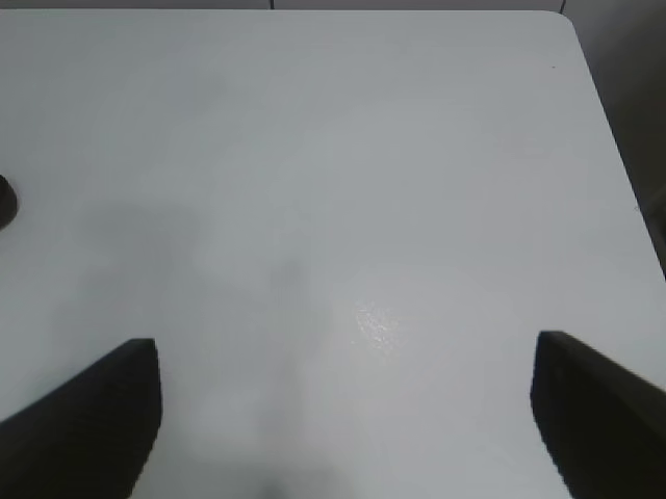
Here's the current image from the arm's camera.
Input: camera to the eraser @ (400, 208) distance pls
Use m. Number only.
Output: Not in the image.
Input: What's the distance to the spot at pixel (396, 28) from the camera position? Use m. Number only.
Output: 0.603
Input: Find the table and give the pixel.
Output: (375, 323)
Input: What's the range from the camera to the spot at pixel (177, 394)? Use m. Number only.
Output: 0.344
